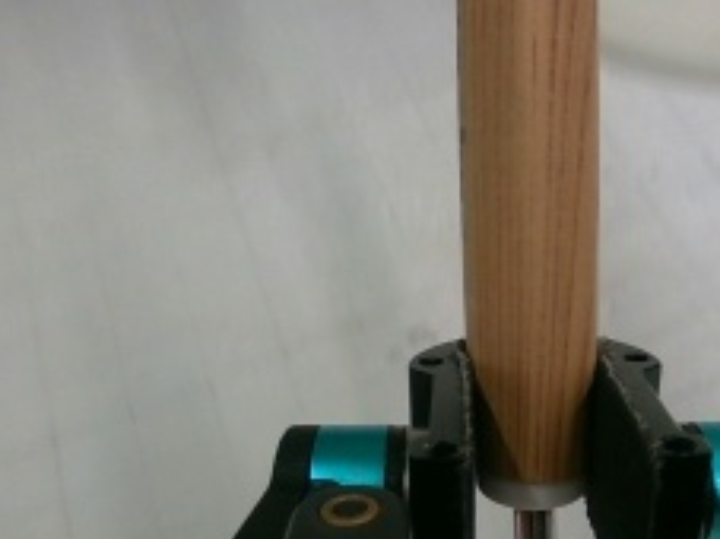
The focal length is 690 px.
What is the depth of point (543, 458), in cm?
9.4
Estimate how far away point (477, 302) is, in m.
0.09
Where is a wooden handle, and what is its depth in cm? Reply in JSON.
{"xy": [524, 33], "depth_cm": 7.9}
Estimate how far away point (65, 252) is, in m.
0.23
